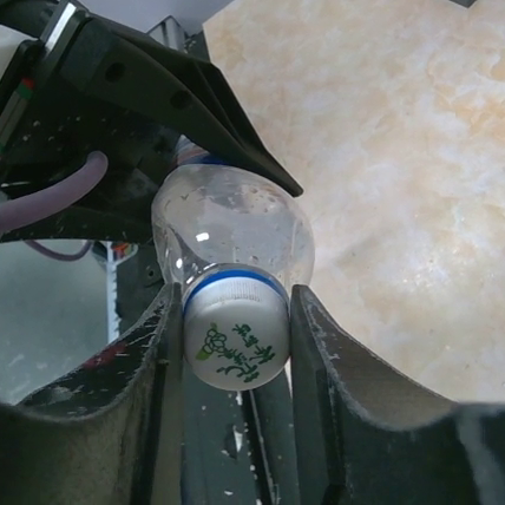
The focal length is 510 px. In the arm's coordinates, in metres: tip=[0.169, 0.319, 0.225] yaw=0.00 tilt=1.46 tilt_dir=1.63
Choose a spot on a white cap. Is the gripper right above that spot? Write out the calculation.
White cap: at (234, 341)
Where the gripper would land: (427, 427)
Gap right in the picture: about 0.005 m, ignoring height (the point only appears left of the landing spot because of the viewpoint)
Gap up in the picture: about -0.020 m, ignoring height (the point only appears above the landing spot because of the viewpoint)
Picture right, in the arm's axes = (cos(yaw), sin(yaw)) = (cos(0.00), sin(0.00)) = (1.000, 0.000)
Picture up, in the arm's axes = (-sin(yaw), cos(yaw)) = (0.000, 1.000)
Move = gap right * picture right + gap up * picture up = 0.005 * (1.000, 0.000) + (-0.020) * (0.000, 1.000) = (0.005, -0.020) m
Target = tip + move = (0.169, 0.319) + (0.005, -0.020) = (0.174, 0.299) m
Length of the move = sqrt(0.005^2 + (-0.020)^2) = 0.021 m
Lined up (within 0.02 m)? 0.021 >= 0.02, so no
